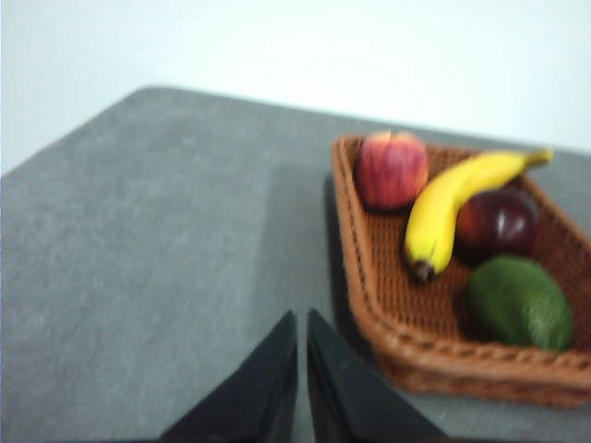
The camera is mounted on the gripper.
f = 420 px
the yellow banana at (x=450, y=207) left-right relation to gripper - Right.
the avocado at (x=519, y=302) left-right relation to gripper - Right.
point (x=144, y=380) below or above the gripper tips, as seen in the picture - Below.
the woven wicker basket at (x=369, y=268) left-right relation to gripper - Right.
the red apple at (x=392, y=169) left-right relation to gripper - Right.
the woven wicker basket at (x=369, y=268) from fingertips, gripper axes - 4.0 cm to the right, 4.6 cm down, 12.7 cm forward.
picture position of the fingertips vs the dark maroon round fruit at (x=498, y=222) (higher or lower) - Lower.
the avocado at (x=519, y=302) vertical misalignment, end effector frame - 6.3 cm down.
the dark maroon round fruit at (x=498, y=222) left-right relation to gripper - Right.
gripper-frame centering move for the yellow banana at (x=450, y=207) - 12.6 cm to the right, 4.3 cm down.
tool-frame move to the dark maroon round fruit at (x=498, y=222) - 15.3 cm to the right, 4.6 cm down, 20.5 cm forward.
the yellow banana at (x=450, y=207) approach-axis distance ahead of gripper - 23.8 cm.
